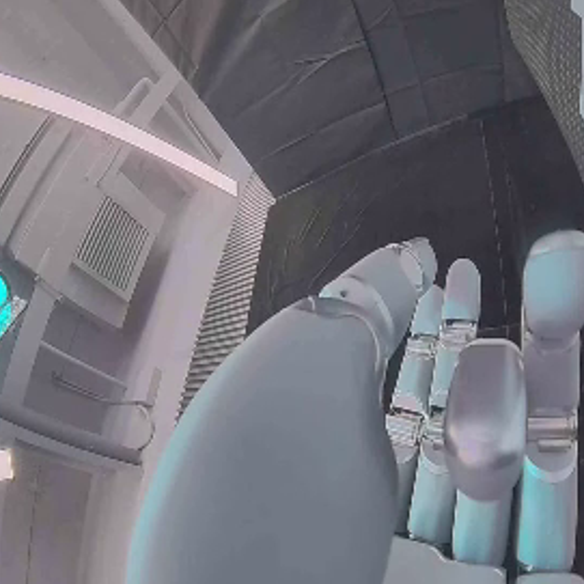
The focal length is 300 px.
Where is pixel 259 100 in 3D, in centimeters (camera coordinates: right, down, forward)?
(-16.8, -70.3, 127.6)

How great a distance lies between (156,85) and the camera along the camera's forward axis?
2.247 m

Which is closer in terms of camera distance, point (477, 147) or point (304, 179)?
point (477, 147)

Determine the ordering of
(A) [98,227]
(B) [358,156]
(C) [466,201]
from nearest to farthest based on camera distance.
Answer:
(C) [466,201]
(B) [358,156]
(A) [98,227]

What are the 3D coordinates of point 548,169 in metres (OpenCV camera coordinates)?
(0.765, -0.357, 0.665)

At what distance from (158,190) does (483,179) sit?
229.4 cm

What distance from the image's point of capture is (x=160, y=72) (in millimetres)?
2356

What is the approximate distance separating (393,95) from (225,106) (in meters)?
0.774

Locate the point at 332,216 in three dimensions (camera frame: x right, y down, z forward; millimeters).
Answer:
(156, -241, 1149)

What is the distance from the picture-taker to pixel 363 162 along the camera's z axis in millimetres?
1200

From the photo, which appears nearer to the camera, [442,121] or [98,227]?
[442,121]

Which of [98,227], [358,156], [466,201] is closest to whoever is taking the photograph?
[466,201]

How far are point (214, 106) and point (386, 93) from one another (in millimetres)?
801

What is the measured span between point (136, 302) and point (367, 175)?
1.904 m

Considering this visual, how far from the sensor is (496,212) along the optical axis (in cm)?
72.6

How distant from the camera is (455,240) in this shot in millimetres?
776

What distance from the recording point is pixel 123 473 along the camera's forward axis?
5.175 ft

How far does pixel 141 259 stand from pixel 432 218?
196.3cm

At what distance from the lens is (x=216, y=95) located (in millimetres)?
1329

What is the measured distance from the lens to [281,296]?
3.682 ft

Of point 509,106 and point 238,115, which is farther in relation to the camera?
point 238,115

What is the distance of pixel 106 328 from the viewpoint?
2.065 m

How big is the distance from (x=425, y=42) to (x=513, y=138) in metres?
0.433
